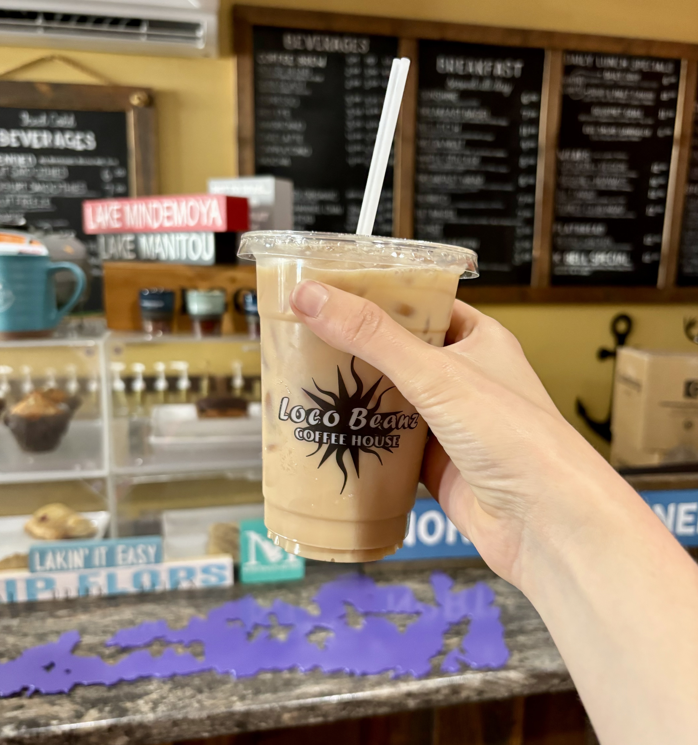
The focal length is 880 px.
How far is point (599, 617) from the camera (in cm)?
32.1
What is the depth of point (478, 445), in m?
0.335
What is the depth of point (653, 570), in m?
0.317
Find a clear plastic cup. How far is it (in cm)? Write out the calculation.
Pixel: (343, 394)
Endpoints: (330, 559), (357, 235)
Size in pixels = √((357 − 330)² + (559 − 235)²) = 325 px
Physical size ≈ 12.8 cm
Depth = focal length × physical size / size in pixels = 880 × 12.8 / 325 = 34.7 cm
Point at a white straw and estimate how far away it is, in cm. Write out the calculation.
Pixel: (383, 144)
Endpoints: (363, 234), (404, 57)
Size in pixels = √((404 − 363)² + (234 − 57)²) = 182 px
Physical size ≈ 7.0 cm
Depth = focal length × physical size / size in pixels = 880 × 7.0 / 182 = 33.8 cm
